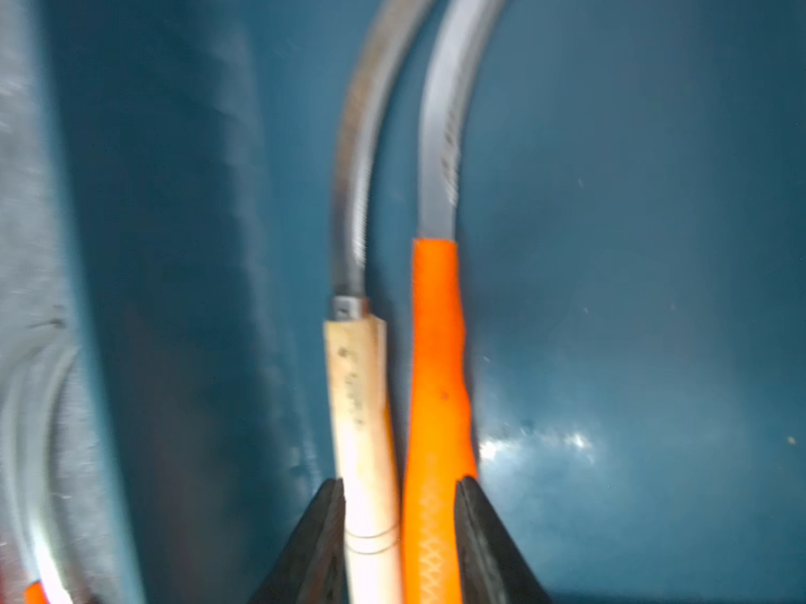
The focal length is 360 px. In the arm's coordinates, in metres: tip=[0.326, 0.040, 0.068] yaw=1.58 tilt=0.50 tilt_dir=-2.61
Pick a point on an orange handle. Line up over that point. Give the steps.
Orange handle: pixel (441, 457)
Going straight down, the gripper lands at: (427, 440)
Error right in the image ~ 0.006 m
Error up in the image ~ -0.005 m
Image right, in the arm's axes = (cos(yaw), sin(yaw)) = (cos(1.58), sin(1.58)) = (-0.009, 1.000)
Image up, in the arm's axes = (-sin(yaw), cos(yaw)) = (-1.000, -0.009)
Move = error right * image right + error up * image up = 0.006 * (-0.009, 1.000) + (-0.005) * (-1.000, -0.009) = (0.005, 0.006) m
Goal = tip + move = (0.326, 0.040) + (0.005, 0.006) = (0.331, 0.046) m
Length of the move = sqrt(0.005**2 + 0.006**2) = 0.008 m
Lined up before moving (within 0.02 m)? 0.008 < 0.02, so yes
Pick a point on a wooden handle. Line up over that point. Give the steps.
Wooden handle: pixel (357, 338)
Going straight down, the gripper lands at: (427, 440)
Error right in the image ~ -0.027 m
Error up in the image ~ 0.033 m
Image right, in the arm's axes = (cos(yaw), sin(yaw)) = (cos(1.58), sin(1.58)) = (-0.009, 1.000)
Image up, in the arm's axes = (-sin(yaw), cos(yaw)) = (-1.000, -0.009)
Move = error right * image right + error up * image up = -0.027 * (-0.009, 1.000) + 0.033 * (-1.000, -0.009) = (-0.033, -0.027) m
Goal = tip + move = (0.326, 0.040) + (-0.033, -0.027) = (0.293, 0.013) m
Length of the move = sqrt((-0.033)**2 + (-0.027)**2) = 0.043 m
Lined up before moving (within 0.02 m)? 0.043 >= 0.02, so no
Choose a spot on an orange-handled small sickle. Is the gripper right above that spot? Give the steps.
Orange-handled small sickle: pixel (32, 592)
Going straight down, the gripper lands at: (427, 440)
Error right in the image ~ -0.255 m
Error up in the image ~ -0.131 m
Image right, in the arm's axes = (cos(yaw), sin(yaw)) = (cos(1.58), sin(1.58)) = (-0.009, 1.000)
Image up, in the arm's axes = (-sin(yaw), cos(yaw)) = (-1.000, -0.009)
Move = error right * image right + error up * image up = -0.255 * (-0.009, 1.000) + (-0.131) * (-1.000, -0.009) = (0.133, -0.254) m
Goal = tip + move = (0.326, 0.040) + (0.133, -0.254) = (0.459, -0.214) m
Length of the move = sqrt(0.133**2 + (-0.254)**2) = 0.287 m
Lined up (within 0.02 m)? 0.287 >= 0.02, so no
